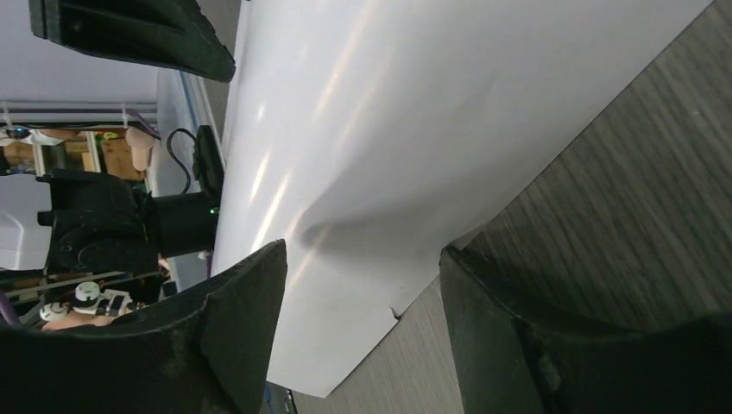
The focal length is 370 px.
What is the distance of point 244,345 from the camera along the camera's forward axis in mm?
101

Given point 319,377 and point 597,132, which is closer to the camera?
point 597,132

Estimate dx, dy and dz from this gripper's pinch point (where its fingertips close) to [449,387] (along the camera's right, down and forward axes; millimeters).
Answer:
(39, 63, 15)

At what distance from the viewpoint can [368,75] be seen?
0.10 meters

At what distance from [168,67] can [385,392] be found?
8.37 inches

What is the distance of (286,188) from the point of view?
0.14 m

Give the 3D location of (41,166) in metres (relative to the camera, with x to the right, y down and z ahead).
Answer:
(-2.719, -0.352, 3.068)

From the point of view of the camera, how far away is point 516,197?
0.12m

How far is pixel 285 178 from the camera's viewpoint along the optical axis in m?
0.14

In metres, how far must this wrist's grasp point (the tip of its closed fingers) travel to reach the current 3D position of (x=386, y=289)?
0.03

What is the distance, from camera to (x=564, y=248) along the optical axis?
0.11 metres

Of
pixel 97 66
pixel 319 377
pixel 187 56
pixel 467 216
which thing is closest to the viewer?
pixel 467 216

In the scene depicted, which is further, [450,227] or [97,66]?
[97,66]

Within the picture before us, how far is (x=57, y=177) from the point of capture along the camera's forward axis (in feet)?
1.00

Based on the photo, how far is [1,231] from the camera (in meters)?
0.27

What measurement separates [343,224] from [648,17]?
0.10 m

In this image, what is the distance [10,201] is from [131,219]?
0.254 ft

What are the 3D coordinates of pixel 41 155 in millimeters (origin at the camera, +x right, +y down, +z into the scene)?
(-2743, -442, 3095)

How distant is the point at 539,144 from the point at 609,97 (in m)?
0.02

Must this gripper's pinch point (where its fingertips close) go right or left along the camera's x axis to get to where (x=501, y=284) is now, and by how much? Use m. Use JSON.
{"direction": "right", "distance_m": 0.039}

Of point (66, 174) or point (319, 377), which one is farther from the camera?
point (66, 174)

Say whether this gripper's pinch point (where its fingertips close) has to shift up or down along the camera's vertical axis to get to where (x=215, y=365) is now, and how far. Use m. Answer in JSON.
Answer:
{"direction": "down", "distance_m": 0.018}

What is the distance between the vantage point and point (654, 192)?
0.09 meters

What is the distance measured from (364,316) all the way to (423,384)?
43mm

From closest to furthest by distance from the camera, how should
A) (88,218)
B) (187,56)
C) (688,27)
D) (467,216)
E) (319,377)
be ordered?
(688,27)
(467,216)
(187,56)
(319,377)
(88,218)

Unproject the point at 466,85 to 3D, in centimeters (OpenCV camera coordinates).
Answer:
(2.5, -3.1, 9.5)

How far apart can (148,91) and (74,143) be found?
350.3 cm
